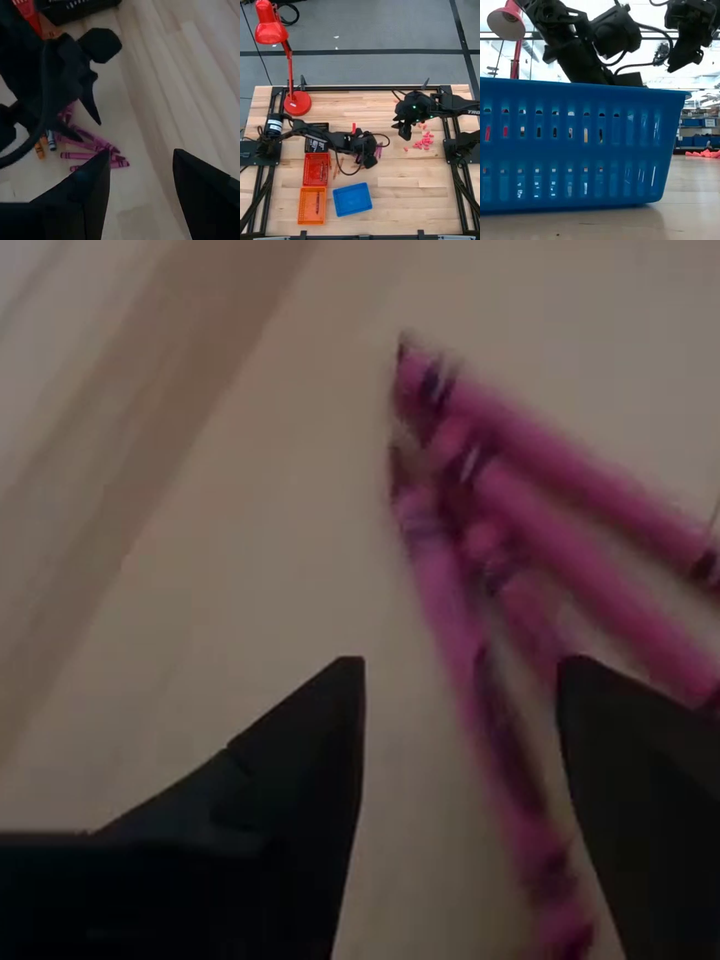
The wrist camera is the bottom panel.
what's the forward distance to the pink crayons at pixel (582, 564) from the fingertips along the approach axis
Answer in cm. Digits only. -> 2.4
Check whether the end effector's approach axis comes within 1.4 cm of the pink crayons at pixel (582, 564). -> no
